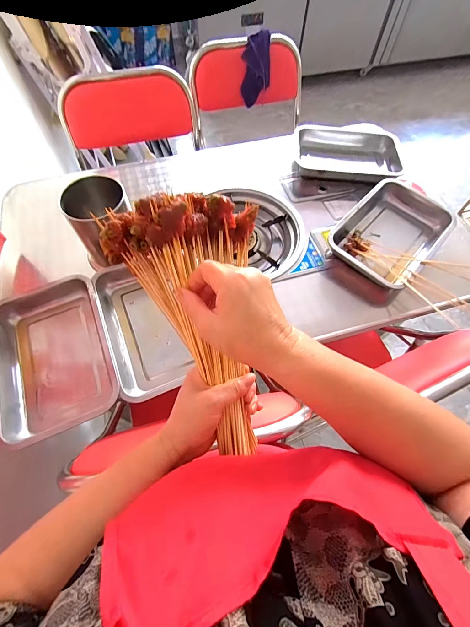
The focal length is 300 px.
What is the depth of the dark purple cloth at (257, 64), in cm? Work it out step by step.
Edge pixels: (253, 34), (252, 106)
Physical span ≈ 26.1 cm
Span in the image = √((253 - 252)² + (106 - 34)²) = 72 px
Depth = focal length · physical span / span in the image = 300 · 26.1 / 72 = 108.8 cm
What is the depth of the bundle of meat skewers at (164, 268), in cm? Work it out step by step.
Edge pixels: (222, 195), (220, 455)
Physical span ≈ 28.7 cm
Span in the image = √((222 - 220)² + (455 - 195)²) = 260 px
Depth = focal length · physical span / span in the image = 300 · 28.7 / 260 = 33.1 cm
